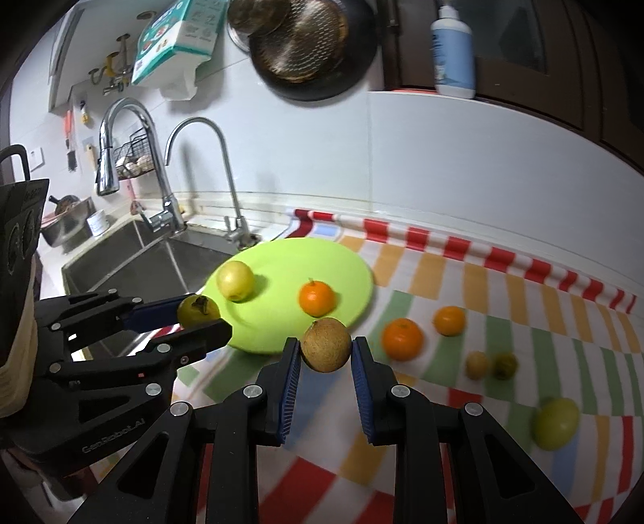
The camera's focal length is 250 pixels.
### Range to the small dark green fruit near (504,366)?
~18.2 cm

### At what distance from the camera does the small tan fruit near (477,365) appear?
~18.9 cm

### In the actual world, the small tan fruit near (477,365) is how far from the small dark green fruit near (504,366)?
~3.2 cm

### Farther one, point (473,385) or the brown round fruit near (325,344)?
point (473,385)

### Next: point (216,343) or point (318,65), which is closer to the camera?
point (216,343)

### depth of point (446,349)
~23.1 cm

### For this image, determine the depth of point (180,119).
~47.3 cm

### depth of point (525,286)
~29.1 cm

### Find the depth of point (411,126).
~29.5 cm

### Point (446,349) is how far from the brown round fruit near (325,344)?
~18.0 cm

